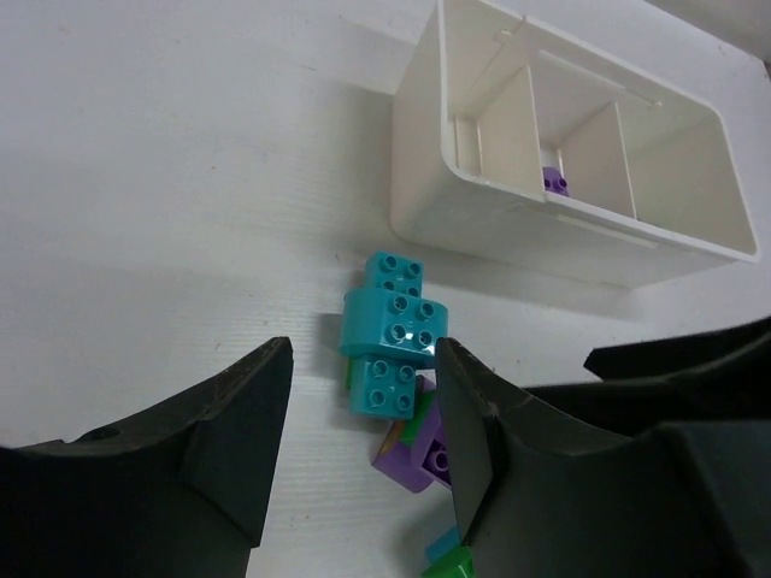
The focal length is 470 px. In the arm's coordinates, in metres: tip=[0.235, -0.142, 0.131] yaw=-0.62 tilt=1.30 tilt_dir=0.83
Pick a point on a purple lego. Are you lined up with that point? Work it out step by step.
Purple lego: pixel (555, 177)
Going straight down, the gripper lands at: (283, 406)
Gap right in the picture: about 0.177 m
Gap up in the picture: about 0.169 m
Picture right, in the arm's axes = (cos(yaw), sin(yaw)) = (cos(-0.62), sin(-0.62)) = (0.814, -0.581)
Picture up, in the arm's axes = (-sin(yaw), cos(yaw)) = (0.581, 0.814)
Move = gap right * picture right + gap up * picture up = 0.177 * (0.814, -0.581) + 0.169 * (0.581, 0.814) = (0.242, 0.035) m
Goal = tip + move = (0.235, -0.142) + (0.242, 0.035) = (0.477, -0.107) m
Length of the move = sqrt(0.242^2 + 0.035^2) = 0.245 m
Lined up (within 0.02 m)? 0.245 >= 0.02, so no
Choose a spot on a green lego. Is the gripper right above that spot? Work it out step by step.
Green lego: pixel (453, 560)
Going straight down, the gripper lands at: (283, 406)
Gap right in the picture: about 0.089 m
Gap up in the picture: about -0.077 m
Picture right, in the arm's axes = (cos(yaw), sin(yaw)) = (cos(-0.62), sin(-0.62)) = (0.814, -0.581)
Picture up, in the arm's axes = (-sin(yaw), cos(yaw)) = (0.581, 0.814)
Move = gap right * picture right + gap up * picture up = 0.089 * (0.814, -0.581) + (-0.077) * (0.581, 0.814) = (0.028, -0.114) m
Goal = tip + move = (0.235, -0.142) + (0.028, -0.114) = (0.263, -0.256) m
Length of the move = sqrt(0.028^2 + (-0.114)^2) = 0.117 m
Lined up (within 0.02 m)? 0.117 >= 0.02, so no
